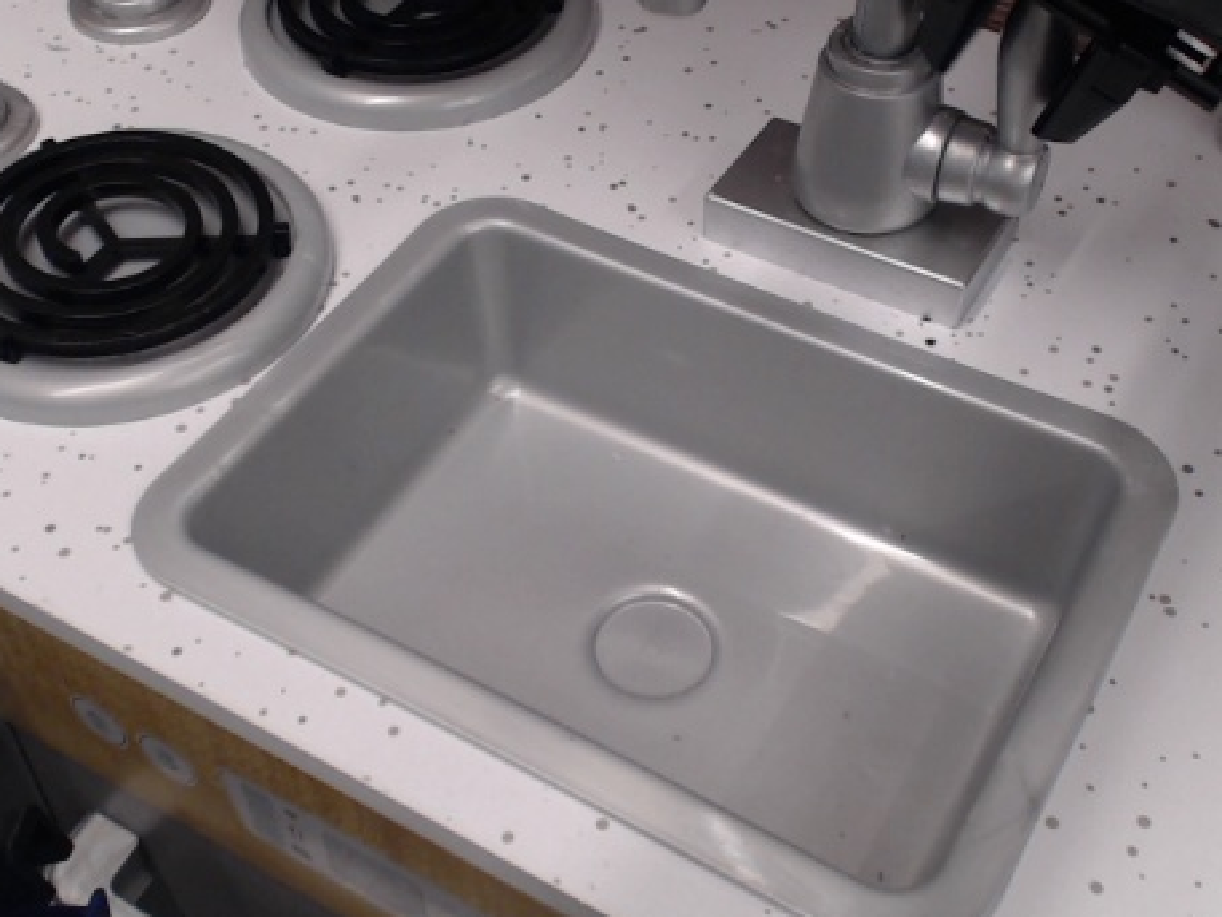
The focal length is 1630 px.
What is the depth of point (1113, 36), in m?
0.43
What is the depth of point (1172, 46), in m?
0.42
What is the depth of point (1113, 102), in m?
0.43
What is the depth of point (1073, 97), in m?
0.44
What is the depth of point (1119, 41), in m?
0.42
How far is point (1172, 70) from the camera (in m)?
0.43
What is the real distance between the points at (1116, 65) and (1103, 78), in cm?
0.7
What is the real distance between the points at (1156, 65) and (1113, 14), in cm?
1.9
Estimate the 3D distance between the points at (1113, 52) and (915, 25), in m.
0.06
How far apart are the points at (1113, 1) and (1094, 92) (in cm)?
2.4
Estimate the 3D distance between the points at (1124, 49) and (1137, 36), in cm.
0.5
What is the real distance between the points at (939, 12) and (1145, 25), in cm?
5.6
